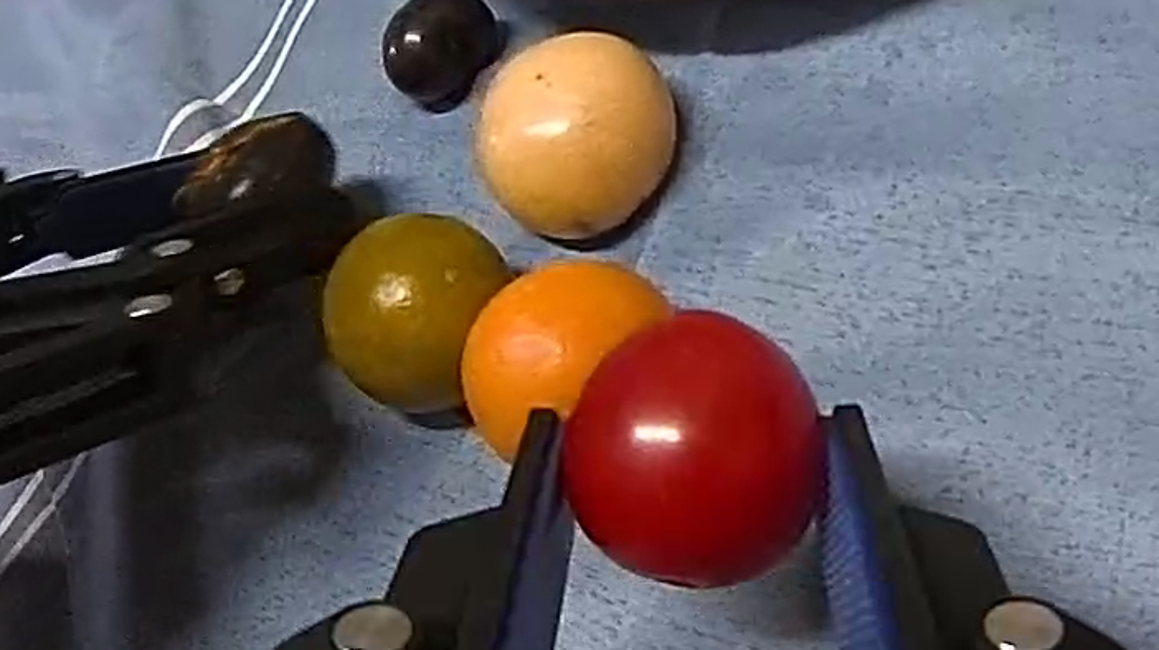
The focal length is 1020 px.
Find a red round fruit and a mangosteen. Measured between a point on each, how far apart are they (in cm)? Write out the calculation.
Red round fruit: pixel (692, 446), depth: about 10.5 cm
Mangosteen: pixel (251, 162), depth: about 21.6 cm
Gap across the image: about 10.6 cm
Depth gap = 21.6 - 10.5 = 11.1 cm
Straight-line distance = sqrt(gap across the image^2 + depth gap^2) = sqrt(10.6^2 + 11.1^2) = 15.3 cm
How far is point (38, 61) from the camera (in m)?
0.372
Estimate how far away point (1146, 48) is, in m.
0.191
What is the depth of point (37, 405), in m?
0.132
